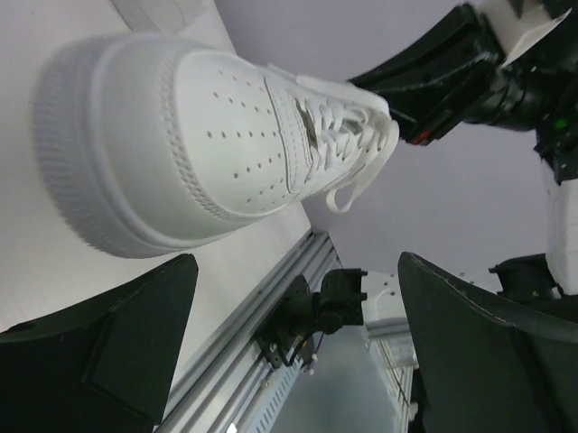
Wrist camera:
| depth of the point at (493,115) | 30.6 cm. |
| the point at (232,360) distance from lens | 47.7 cm. |
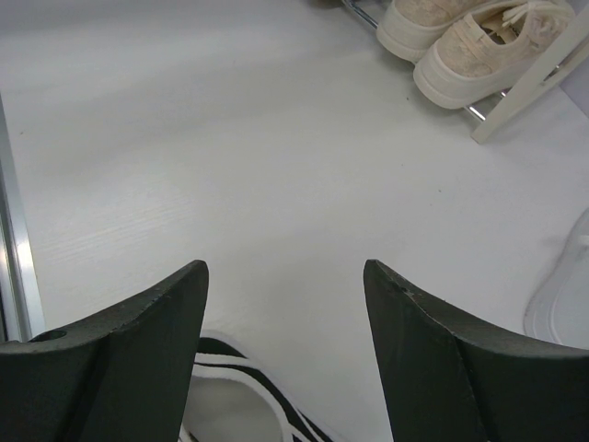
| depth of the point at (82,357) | 6.1 cm. |
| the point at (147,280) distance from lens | 33.2 cm. |
